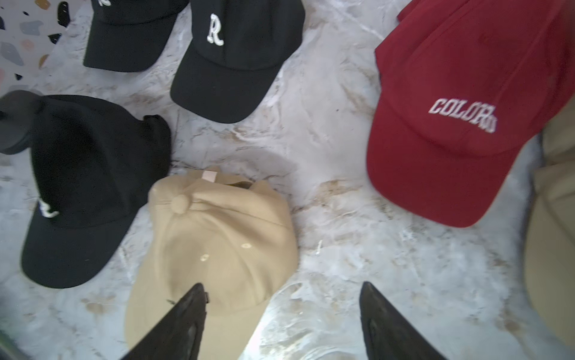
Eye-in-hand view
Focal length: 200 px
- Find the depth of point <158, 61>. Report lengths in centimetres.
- 36.2 centimeters.
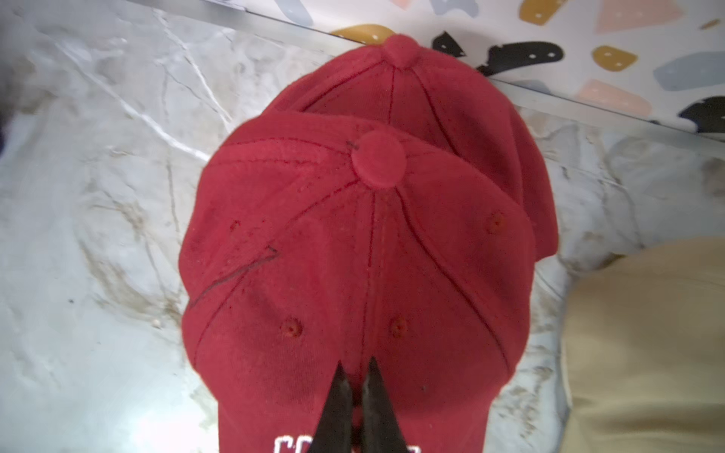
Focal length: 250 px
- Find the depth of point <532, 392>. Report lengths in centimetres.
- 16.2 centimeters.
